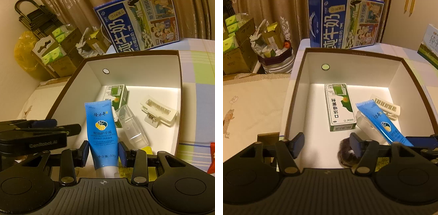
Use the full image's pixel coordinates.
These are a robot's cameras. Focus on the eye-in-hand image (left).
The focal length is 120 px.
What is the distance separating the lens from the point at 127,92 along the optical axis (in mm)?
340

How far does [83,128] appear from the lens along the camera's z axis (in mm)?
335

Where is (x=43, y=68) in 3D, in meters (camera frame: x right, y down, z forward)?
(-0.730, -0.459, 1.236)

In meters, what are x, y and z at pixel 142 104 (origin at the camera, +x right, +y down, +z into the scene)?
(0.079, -0.007, 0.274)

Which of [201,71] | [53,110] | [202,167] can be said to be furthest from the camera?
[201,71]

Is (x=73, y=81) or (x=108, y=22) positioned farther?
(x=108, y=22)

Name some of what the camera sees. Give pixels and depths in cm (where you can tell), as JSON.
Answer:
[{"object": "blue hand-cream tube", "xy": [102, 132], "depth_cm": 15.0}, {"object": "clear plastic case", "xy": [130, 127]}]

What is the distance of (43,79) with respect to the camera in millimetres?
1415

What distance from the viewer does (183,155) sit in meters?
0.199

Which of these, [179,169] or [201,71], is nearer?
[179,169]

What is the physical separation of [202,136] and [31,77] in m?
1.680

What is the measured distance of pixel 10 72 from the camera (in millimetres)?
1072

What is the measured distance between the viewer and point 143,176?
0.059 meters

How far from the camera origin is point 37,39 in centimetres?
110.9

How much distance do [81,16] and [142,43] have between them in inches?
52.50

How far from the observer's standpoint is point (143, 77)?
30.7 centimetres

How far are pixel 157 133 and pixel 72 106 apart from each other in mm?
211

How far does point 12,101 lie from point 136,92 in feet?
4.828
